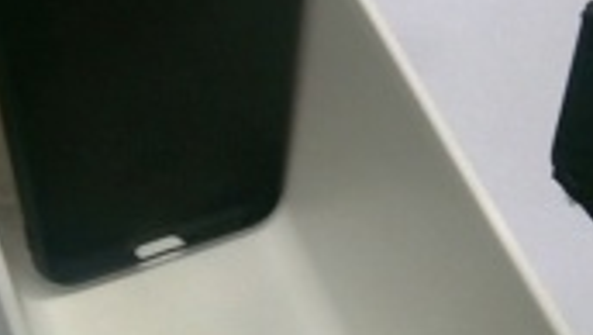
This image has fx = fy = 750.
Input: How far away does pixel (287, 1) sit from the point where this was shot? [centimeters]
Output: 18.6 centimeters from the camera.
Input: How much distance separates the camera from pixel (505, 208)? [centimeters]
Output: It's 27.4 centimeters away.
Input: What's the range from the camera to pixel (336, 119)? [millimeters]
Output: Depth: 197 millimeters.
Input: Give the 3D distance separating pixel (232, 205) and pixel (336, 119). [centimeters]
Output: Looks like 5.1 centimeters.
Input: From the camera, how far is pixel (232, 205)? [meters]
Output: Estimated at 0.230 meters.
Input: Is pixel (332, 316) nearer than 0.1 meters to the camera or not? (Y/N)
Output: N
